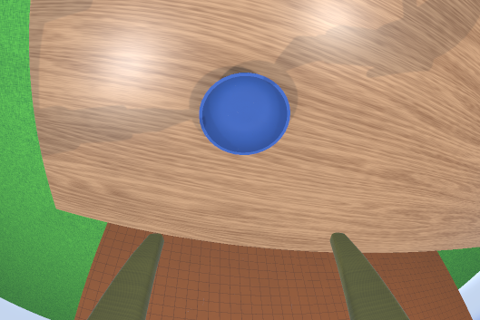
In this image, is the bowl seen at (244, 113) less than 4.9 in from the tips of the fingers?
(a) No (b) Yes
(a) No
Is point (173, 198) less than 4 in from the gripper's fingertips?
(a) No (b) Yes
(a) No
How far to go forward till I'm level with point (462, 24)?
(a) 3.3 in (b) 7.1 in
(b) 7.1 in
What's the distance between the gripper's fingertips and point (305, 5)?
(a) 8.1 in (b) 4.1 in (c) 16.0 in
(a) 8.1 in
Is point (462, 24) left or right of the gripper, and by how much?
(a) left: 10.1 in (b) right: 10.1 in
(b) right: 10.1 in
